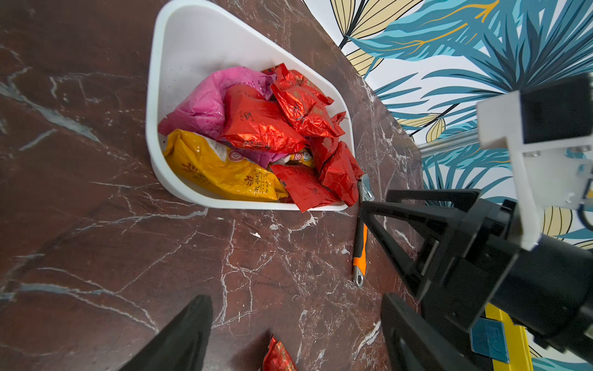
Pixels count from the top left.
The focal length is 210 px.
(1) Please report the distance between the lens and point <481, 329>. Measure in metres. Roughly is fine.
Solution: 0.44 metres.
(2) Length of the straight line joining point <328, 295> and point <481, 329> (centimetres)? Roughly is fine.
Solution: 39 centimetres.
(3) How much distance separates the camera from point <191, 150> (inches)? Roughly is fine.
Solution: 6 inches.
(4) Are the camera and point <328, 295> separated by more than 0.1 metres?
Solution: Yes.
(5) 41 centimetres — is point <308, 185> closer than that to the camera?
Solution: Yes.
